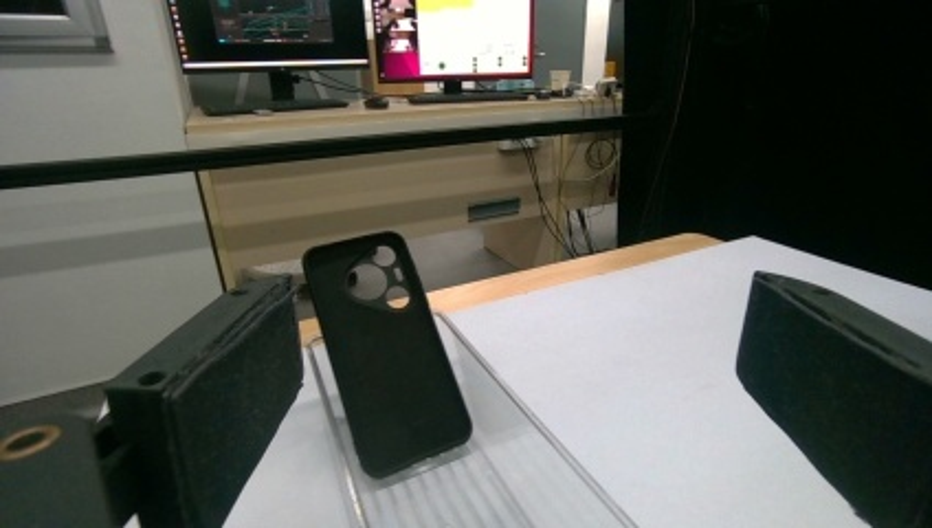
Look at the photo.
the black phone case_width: 7.6 cm
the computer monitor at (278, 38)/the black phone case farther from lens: the computer monitor
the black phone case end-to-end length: 16.3 cm
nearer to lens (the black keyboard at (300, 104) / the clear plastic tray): the clear plastic tray
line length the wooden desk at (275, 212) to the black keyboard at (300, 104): 42.8 cm
